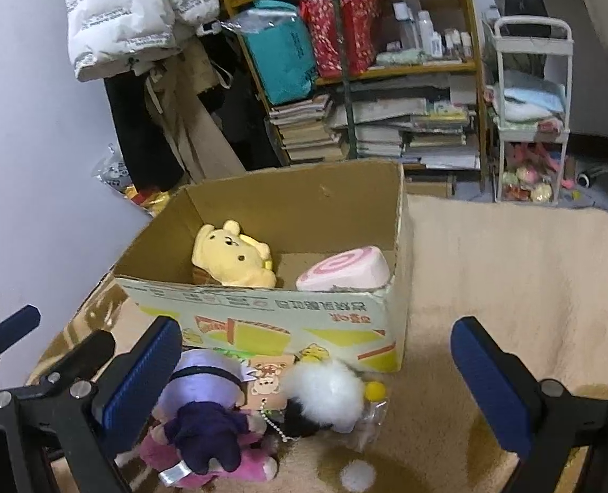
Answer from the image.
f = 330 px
Q: Find how much deeper the spot at 68,230 is than the spot at 338,334 in this image. In centimetres, please.
A: 78.8
Q: Roughly how far is the spot at 338,334 from the spot at 63,353 in the actual scene in centimetres?
A: 45.5
Q: Estimate how far from the lens the spot at 451,19 is. In centimetres, please.
A: 77.8
Q: Could you check if the spot at 355,81 is closer to the camera than 200 cm? Yes or no?
A: yes
Q: What is the depth value of the spot at 63,353 in centimetres?
A: 39.1
Q: Which one is more distant from the lens: the spot at 218,313 or the spot at 162,277?
A: spot at 162,277
Q: I'm wondering how far the spot at 68,230 is from the spot at 451,19. In centimetres, please.
A: 153.9
